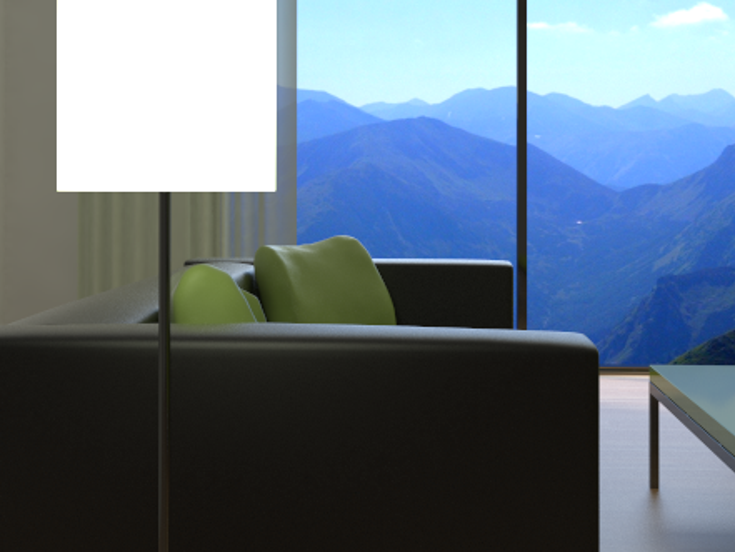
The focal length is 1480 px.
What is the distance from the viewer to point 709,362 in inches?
504

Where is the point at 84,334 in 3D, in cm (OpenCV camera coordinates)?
(-43, 9, 223)

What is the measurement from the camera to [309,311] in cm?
419

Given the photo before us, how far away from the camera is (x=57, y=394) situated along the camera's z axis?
221 centimetres

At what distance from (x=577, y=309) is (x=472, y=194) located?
4.44 feet

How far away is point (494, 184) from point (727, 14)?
2460 millimetres

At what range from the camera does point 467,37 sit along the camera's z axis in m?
12.9

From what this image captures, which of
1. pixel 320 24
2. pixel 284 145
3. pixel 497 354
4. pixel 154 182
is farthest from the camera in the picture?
pixel 320 24

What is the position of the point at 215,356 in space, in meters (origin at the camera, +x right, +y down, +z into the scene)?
(-0.23, 0.12, 2.20)

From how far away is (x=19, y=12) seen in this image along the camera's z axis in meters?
6.84

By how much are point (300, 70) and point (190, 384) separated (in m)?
10.8

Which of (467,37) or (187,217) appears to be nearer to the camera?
(187,217)

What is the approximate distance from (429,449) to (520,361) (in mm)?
186

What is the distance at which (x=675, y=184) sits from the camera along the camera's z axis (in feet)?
42.0

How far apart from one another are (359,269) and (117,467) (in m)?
2.21

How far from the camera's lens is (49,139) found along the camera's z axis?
687cm

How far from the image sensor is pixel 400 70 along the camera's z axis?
42.3 feet

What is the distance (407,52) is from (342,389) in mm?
10912

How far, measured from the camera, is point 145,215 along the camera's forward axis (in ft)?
22.2

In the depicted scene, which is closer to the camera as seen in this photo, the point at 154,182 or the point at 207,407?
the point at 154,182

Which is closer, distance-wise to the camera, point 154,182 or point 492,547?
point 154,182

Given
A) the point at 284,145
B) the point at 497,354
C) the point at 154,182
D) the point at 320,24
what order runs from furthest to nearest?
the point at 320,24 → the point at 284,145 → the point at 497,354 → the point at 154,182

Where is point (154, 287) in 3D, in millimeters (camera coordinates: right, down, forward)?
(-479, 26, 3315)
